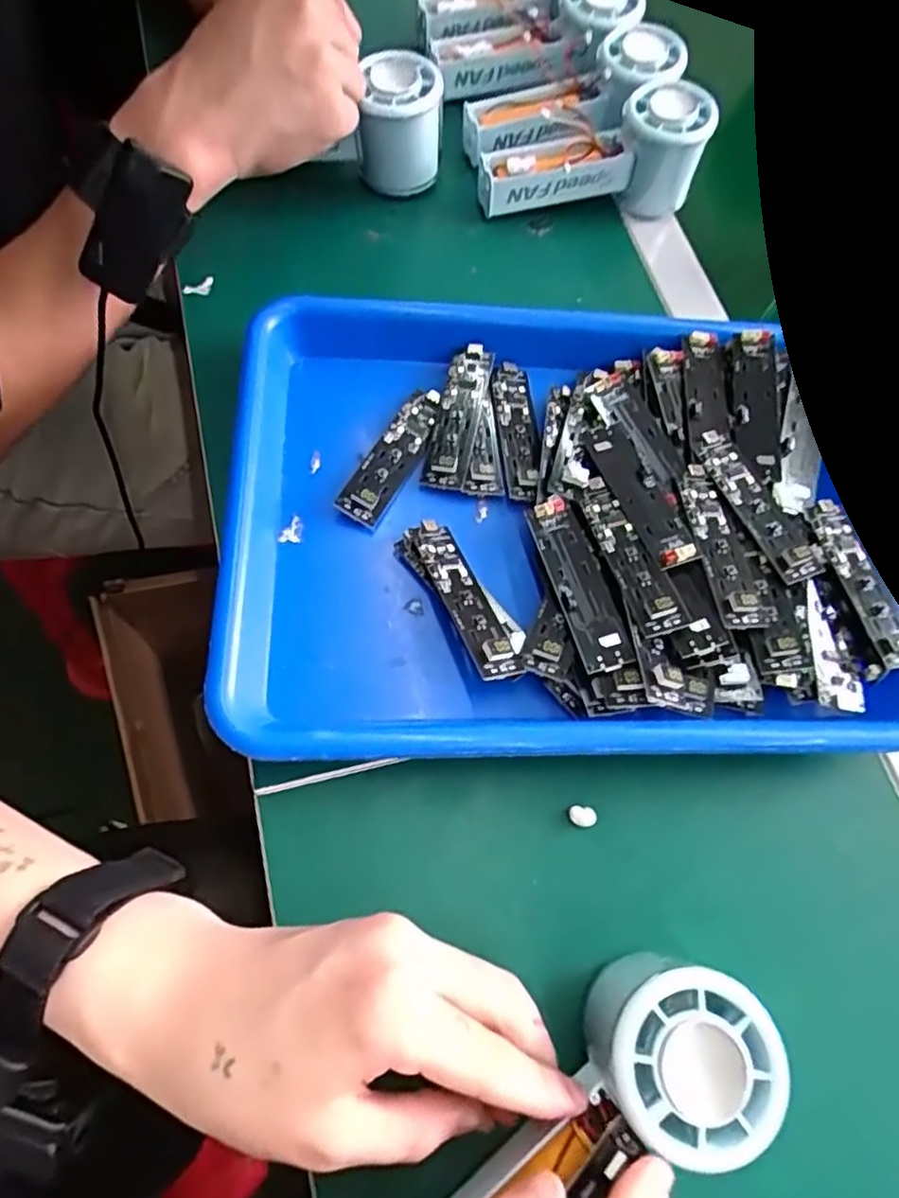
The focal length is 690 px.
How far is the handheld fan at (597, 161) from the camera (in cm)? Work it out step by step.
Edges: (481, 155), (702, 155)
True span ≈ 14.8 cm
Span in pixels = 702 - 481 = 221 px
Distance = focal length * true span / span in pixels = 690 * 14.8 / 221 = 46.2 cm
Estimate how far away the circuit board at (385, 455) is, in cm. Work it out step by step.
Edges: (438, 392), (349, 519)
True span ≈ 8.2 cm
Span in pixels = sqrt((438 - 349)^2 + (519 - 392)^2) = 155 px
Distance = focal length * true span / span in pixels = 690 * 8.2 / 155 = 36.5 cm
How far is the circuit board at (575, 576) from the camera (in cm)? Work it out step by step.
Edges: (544, 501), (614, 671)
True span ≈ 8.9 cm
Span in pixels = sqrt((614 - 544)^2 + (671 - 501)^2) = 184 px
Distance = focal length * true span / span in pixels = 690 * 8.9 / 184 = 33.4 cm
